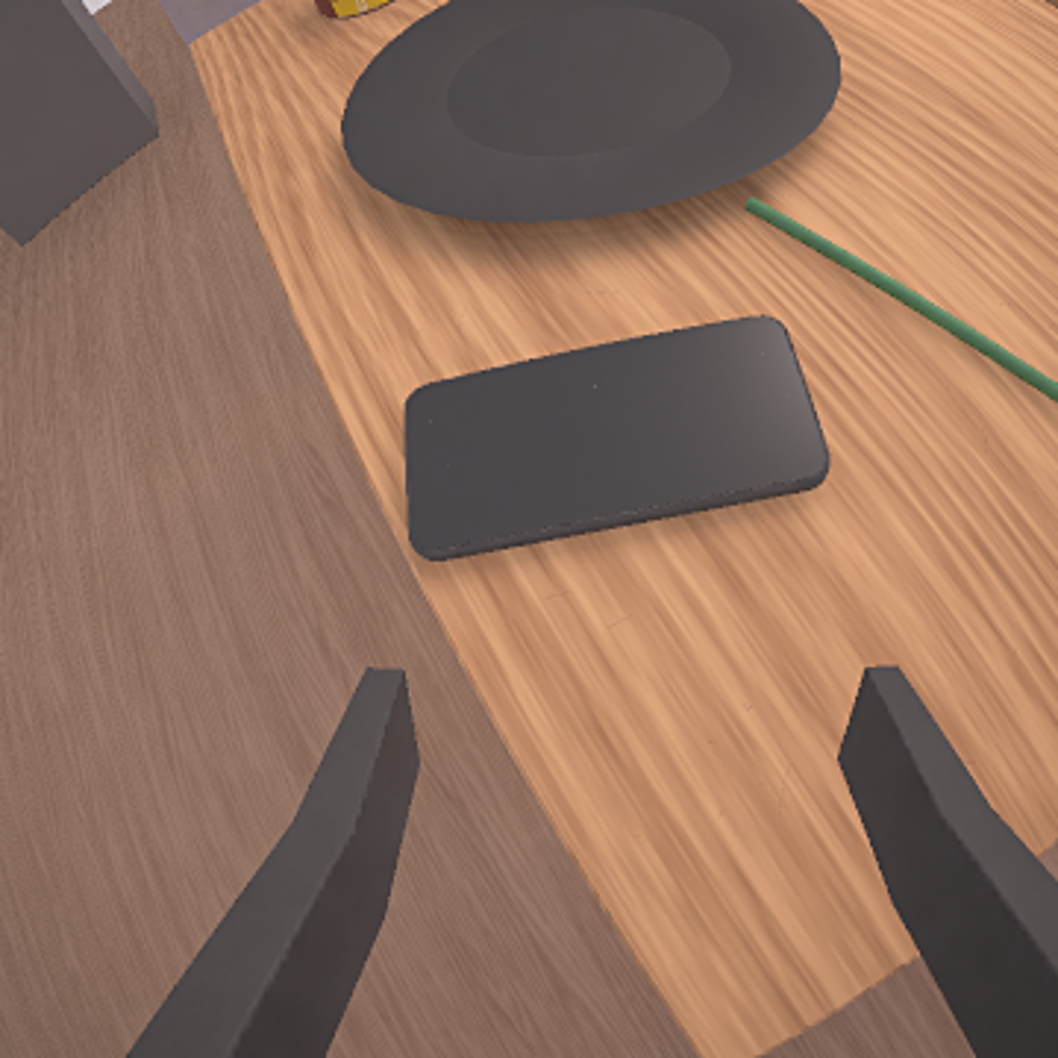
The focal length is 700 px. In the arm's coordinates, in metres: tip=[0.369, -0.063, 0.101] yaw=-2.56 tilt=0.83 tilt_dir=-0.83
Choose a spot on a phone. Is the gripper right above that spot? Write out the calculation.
Phone: at (609, 439)
Spot straight below the gripper: (665, 751)
Offset right in the image ≈ -0.016 m
Offset up in the image ≈ 0.101 m
Image right, in the arm's axes = (cos(yaw), sin(yaw)) = (cos(-2.56), sin(-2.56)) = (-0.836, -0.549)
Image up, in the arm's axes = (-sin(yaw), cos(yaw)) = (0.549, -0.836)
Move = offset right × image right + offset up × image up = -0.016 × (-0.836, -0.549) + 0.101 × (0.549, -0.836) = (0.069, -0.076) m
Target = tip + move = (0.369, -0.063) + (0.069, -0.076) = (0.438, -0.139) m
Length of the move = √(0.069² + (-0.076)²) = 0.103 m
Lined up (within 0.02 m)? 0.103 ≥ 0.02, so no
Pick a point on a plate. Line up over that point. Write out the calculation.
Plate: at (586, 104)
Spot straight below the gripper: (665, 751)
Offset right in the image ≈ -0.024 m
Offset up in the image ≈ 0.297 m
Image right, in the arm's axes = (cos(yaw), sin(yaw)) = (cos(-2.56), sin(-2.56)) = (-0.836, -0.549)
Image up, in the arm's axes = (-sin(yaw), cos(yaw)) = (0.549, -0.836)
Move = offset right × image right + offset up × image up = -0.024 × (-0.836, -0.549) + 0.297 × (0.549, -0.836) = (0.183, -0.235) m
Target = tip + move = (0.369, -0.063) + (0.183, -0.235) = (0.552, -0.298) m
Length of the move = √(0.183² + (-0.235)²) = 0.298 m
Lined up to begin with (within 0.02 m)? 0.298 ≥ 0.02, so no
